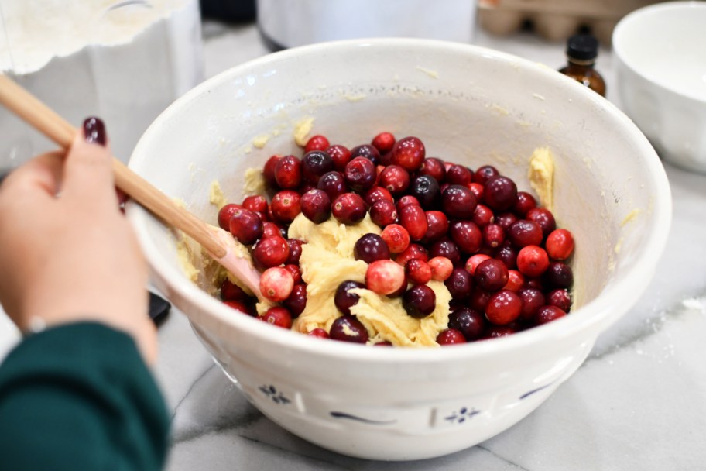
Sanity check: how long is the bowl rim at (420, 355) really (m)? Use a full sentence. The estimate for the length of the bowl rim at (420, 355) is 0.282 meters.
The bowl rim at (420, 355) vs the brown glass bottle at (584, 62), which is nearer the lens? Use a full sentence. The bowl rim at (420, 355) and the brown glass bottle at (584, 62) differ in depth, and the closer of them is the bowl rim.
